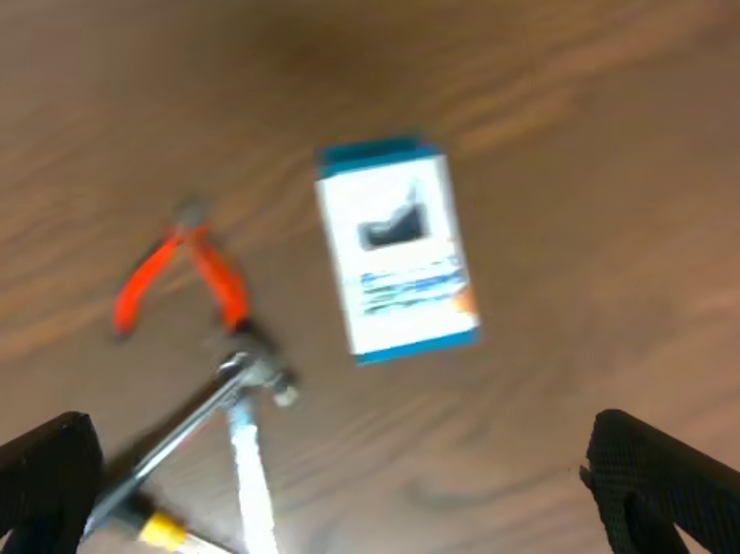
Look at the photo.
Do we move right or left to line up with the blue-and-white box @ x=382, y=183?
right
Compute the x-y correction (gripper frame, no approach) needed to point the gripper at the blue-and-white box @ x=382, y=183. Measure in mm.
right: 30mm, then down: 24mm
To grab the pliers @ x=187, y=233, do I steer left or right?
left
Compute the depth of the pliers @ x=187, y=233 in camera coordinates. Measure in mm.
351mm
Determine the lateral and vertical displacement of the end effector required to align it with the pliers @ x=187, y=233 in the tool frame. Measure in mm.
left: 101mm, then down: 57mm
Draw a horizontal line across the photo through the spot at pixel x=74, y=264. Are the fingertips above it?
no
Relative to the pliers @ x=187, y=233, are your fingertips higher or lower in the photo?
lower
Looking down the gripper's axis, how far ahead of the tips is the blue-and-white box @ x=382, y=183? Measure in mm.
262mm
